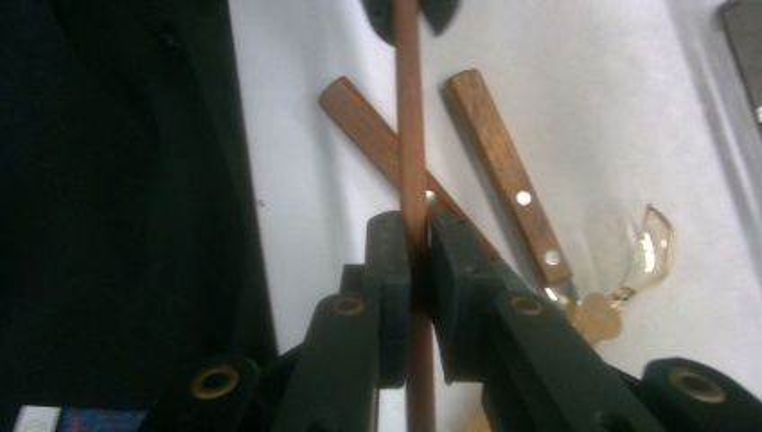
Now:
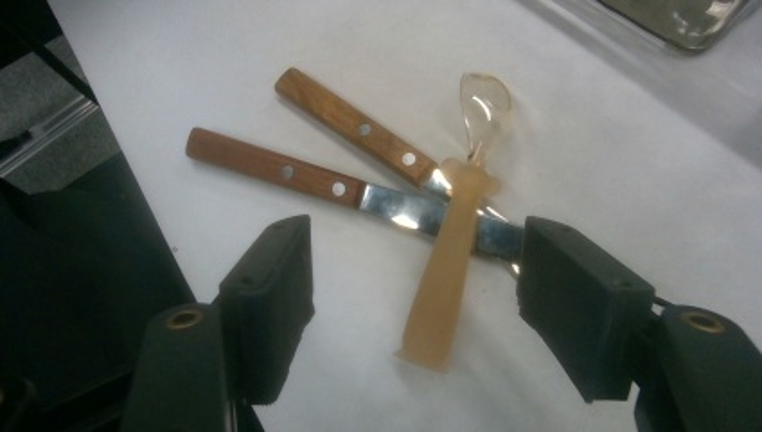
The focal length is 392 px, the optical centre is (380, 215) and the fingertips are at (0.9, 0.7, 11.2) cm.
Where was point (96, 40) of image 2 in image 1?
out of view
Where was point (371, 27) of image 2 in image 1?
[568, 69]
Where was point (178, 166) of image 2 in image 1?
[294, 104]
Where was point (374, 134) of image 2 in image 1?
[531, 209]
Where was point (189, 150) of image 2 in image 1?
[322, 97]
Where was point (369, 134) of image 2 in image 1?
[526, 205]
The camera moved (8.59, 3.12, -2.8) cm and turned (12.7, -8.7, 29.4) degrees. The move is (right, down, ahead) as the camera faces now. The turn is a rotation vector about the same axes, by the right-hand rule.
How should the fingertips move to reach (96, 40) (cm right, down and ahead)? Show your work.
Match in image 1: out of view, so can't triangulate
Estimated depth ≈ 25.2 cm
Right of the camera ≈ -18.5 cm
Down from the camera ≈ -11.4 cm
From the fingertips = (right, down, depth) − fingertips = (-18.5, -11.4, 25.2) − (0.9, 0.7, 11.2) = (-19.4, -12.1, 14.0) cm
Is that point where the fingertips would close? no
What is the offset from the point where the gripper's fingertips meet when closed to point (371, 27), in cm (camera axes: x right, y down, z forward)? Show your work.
Match in image 1: (568, 69)
Lens distortion: small
Corrected for the turn = (568, 69) rotated by (-12.7, 8.7, -29.4) degrees = (549, 66)
Disparity in x = 549 − 371 = 178 px
Pixels from centre = 549 − 380 = 169 px
Depth = (focal length × move right − pixels from centre × move ahead) ÷ disparity = (392 × 8.59 − 169 × (-2.8)) ÷ 178 = (3367.28 − (-473.2)) ÷ 178 = 3840.48 ÷ 178 = 21.6 cm
Right of the camera = (x − centre x) × depth ÷ focal length = (371 − 380) × 21.6 ÷ 392 = -0.5 cm
Down from the camera = (y − centre y) × depth ÷ focal length = (27 − 215) × 21.6 ÷ 392 = -10.4 cm
From the fingertips = (right, down, depth) − fingertips = (-0.5, -10.4, 21.6) − (0.9, 0.7, 11.2) = (-1.4, -11.1, 10.4) cm
Is that point where the fingertips would close? no
